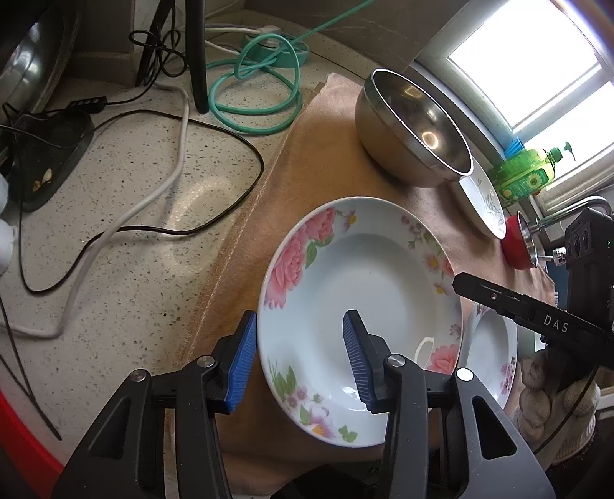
Operator: Depth reading at the rose-patterned plate at (361, 303)? A rough figure will do. Use a full sentence.
Robot: Looking through the camera, the rose-patterned plate at (361, 303) is about 0.17 metres away.
Operator: Depth reading at the cloth at (319, 154)? A rough figure will do. Use a full sentence.
Robot: Looking through the camera, the cloth at (319, 154) is about 0.20 metres away.
Operator: Depth reading at the point at (225, 380)? A rough figure will do. Use a full sentence.
Robot: Looking through the camera, the point at (225, 380) is about 0.07 metres away.
Operator: Depth reading at the point at (204, 247)? A rough figure will do. Use a full sentence.
Robot: Looking through the camera, the point at (204, 247) is about 0.17 metres away.
Operator: Depth reading at the point at (442, 272)? A rough figure will do. Use a full sentence.
Robot: Looking through the camera, the point at (442, 272) is about 0.18 metres away.
Operator: Depth reading at the point at (189, 190)? A rough figure will do. Use a full sentence.
Robot: Looking through the camera, the point at (189, 190) is about 0.18 metres away.
